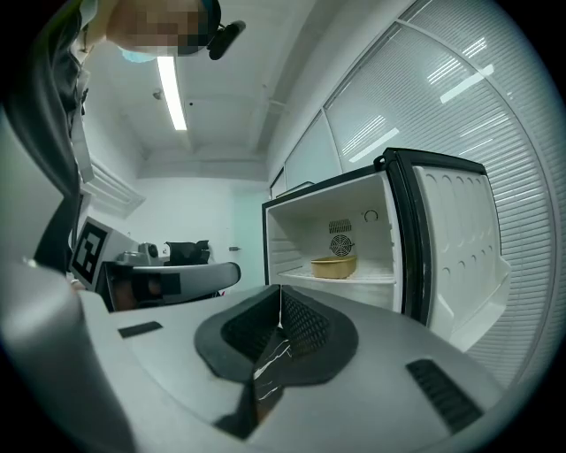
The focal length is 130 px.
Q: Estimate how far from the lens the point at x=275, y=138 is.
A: The z-distance from the camera to the point at x=275, y=138 is 2.33 m.
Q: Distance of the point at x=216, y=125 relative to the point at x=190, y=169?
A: The estimated distance from the point at x=216, y=125 to the point at x=190, y=169 is 1.02 m.
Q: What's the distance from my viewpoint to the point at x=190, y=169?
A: The point at x=190, y=169 is at a depth of 2.30 m.
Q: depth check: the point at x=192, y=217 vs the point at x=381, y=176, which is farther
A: Between the point at x=192, y=217 and the point at x=381, y=176, the one lying at greater depth is the point at x=192, y=217.
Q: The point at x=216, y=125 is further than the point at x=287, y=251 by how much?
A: The front-to-back separation from the point at x=287, y=251 back to the point at x=216, y=125 is 1.53 m.
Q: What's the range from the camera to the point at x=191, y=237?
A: Seen from the camera, the point at x=191, y=237 lies at a depth of 2.13 m.
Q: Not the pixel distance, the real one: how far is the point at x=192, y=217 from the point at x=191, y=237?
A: Straight-line distance, the point at x=192, y=217 to the point at x=191, y=237: 0.38 m.
